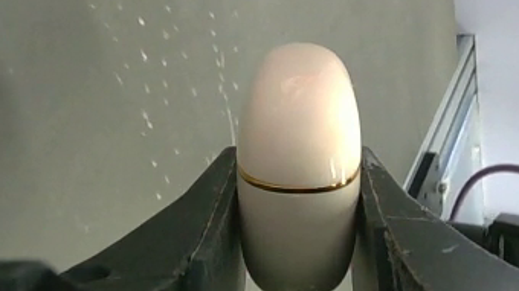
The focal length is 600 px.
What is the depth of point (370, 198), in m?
0.110
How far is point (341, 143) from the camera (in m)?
0.106
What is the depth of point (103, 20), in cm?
18.6
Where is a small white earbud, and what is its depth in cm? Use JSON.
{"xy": [298, 153], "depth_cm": 10.3}
